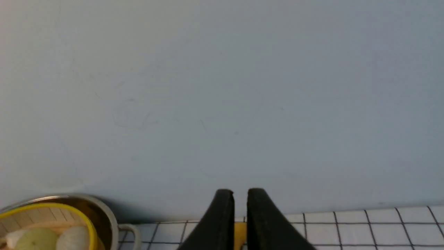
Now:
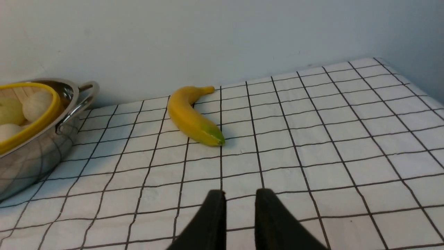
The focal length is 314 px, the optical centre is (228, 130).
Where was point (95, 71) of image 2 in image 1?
[137, 191]
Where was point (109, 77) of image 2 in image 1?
[152, 196]
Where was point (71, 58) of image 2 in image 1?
[113, 178]
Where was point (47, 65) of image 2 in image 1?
[87, 182]
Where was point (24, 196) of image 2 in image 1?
out of view
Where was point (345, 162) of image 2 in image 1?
out of view
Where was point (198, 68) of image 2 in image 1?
hidden
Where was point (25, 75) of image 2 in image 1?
[62, 188]
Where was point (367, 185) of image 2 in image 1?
out of view
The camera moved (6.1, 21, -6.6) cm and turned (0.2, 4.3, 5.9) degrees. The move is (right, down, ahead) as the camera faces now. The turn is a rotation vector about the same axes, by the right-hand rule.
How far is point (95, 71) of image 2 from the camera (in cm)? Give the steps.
Same point in image 1: (137, 191)
Lens distortion: small
Without the rotation = (137, 191) rotated by (-0.2, -4.3, -5.9) degrees = (118, 204)
Shift in y = 204 - 71 = 133 px
Pixels from centre = 204 - 130 = 74 px
Depth = (focal length * move down - pixels from centre * move ahead) / shift = (314 * 21 - 74 * (-6.6)) / 133 = (6594 - (-488.4)) / 133 = 7082.4 / 133 = 53.3 cm
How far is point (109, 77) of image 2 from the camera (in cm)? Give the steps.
Same point in image 1: (152, 196)
Lens distortion: small
Without the rotation = (152, 196) rotated by (-0.2, -4.3, -5.9) degrees = (134, 207)
Shift in y = 207 - 77 = 130 px
Pixels from centre = 207 - 130 = 77 px
Depth = (focal length * move down - pixels from centre * move ahead) / shift = (314 * 21 - 77 * (-6.6)) / 130 = (6594 - (-508.2)) / 130 = 7102.2 / 130 = 54.6 cm
